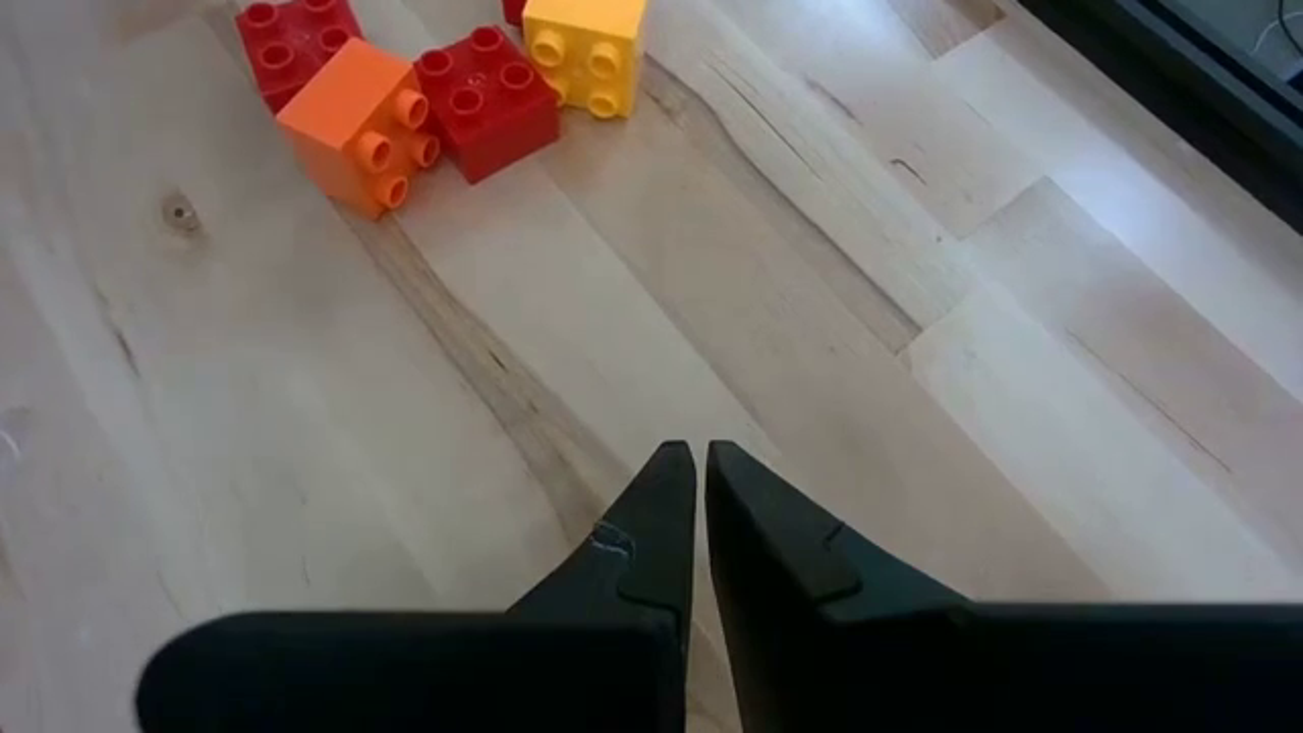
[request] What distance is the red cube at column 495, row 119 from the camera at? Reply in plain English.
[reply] The red cube at column 495, row 119 lies at roughly 18.1 centimeters from the camera.
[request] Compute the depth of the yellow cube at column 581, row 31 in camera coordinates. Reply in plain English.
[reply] From the lens, the yellow cube at column 581, row 31 is about 18.0 centimeters away.
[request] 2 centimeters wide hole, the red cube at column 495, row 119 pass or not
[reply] No.
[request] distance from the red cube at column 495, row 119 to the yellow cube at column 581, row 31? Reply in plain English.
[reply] The direct distance between the red cube at column 495, row 119 and the yellow cube at column 581, row 31 works out to 3.3 centimeters.
